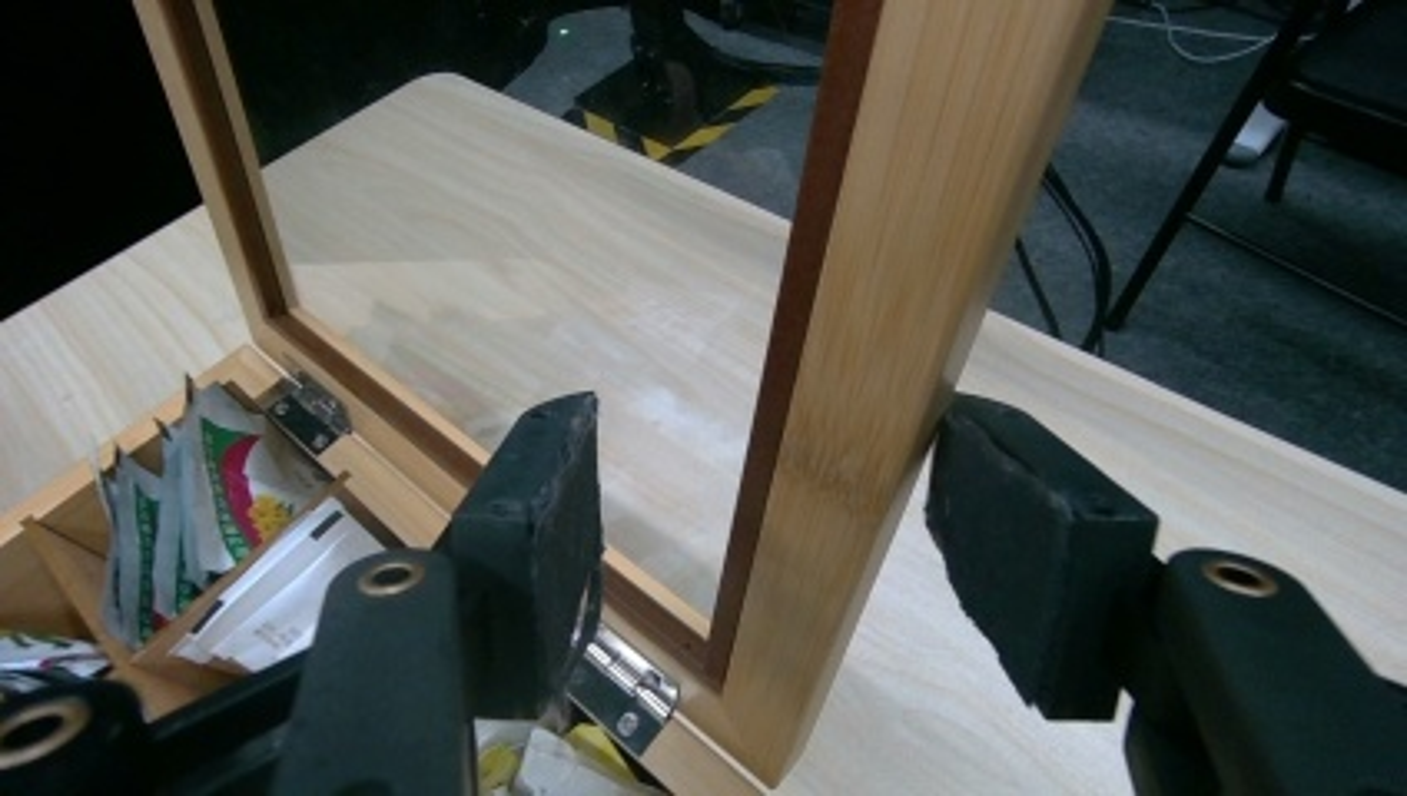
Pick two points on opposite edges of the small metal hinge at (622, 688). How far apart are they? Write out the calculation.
Physical size ≈ 1.9 cm
Edge pixels: (595, 721), (647, 660)
Size in the image = √((647 - 595)² + (721 - 660)²) = 80 px
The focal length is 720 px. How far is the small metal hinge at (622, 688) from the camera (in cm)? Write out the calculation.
Distance from the camera = focal length × physical size / size in the image = 720 × 1.9 / 80 = 17.1 cm
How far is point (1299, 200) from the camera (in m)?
1.198
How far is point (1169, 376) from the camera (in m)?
1.033
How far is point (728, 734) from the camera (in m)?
0.156
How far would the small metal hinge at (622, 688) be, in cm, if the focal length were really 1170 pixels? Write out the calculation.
Distance from the camera = focal length × physical size / size in the image = 1170 × 1.9 / 80 = 27.8 cm
